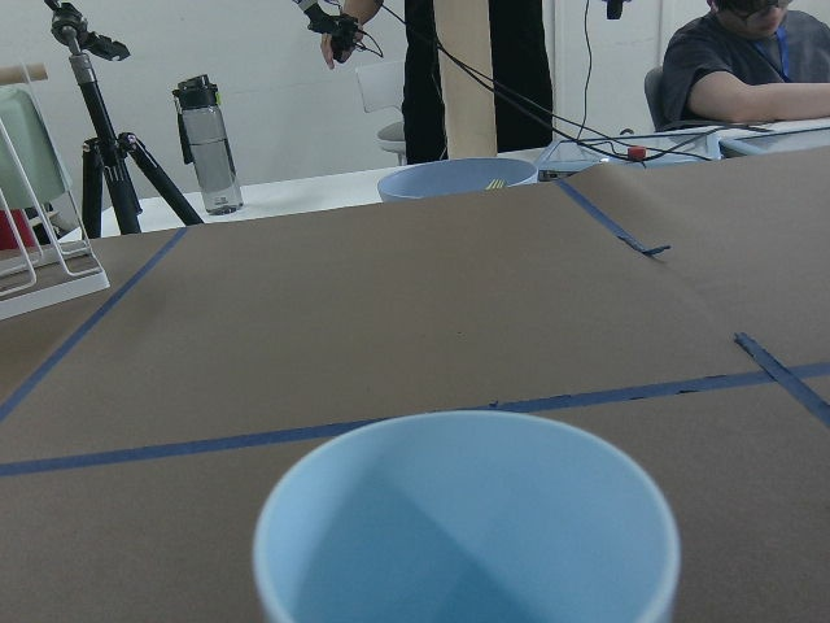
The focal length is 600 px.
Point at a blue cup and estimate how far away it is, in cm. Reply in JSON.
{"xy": [454, 515], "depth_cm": 17.4}
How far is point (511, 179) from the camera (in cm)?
78.7
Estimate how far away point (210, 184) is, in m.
1.077
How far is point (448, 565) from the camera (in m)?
0.175
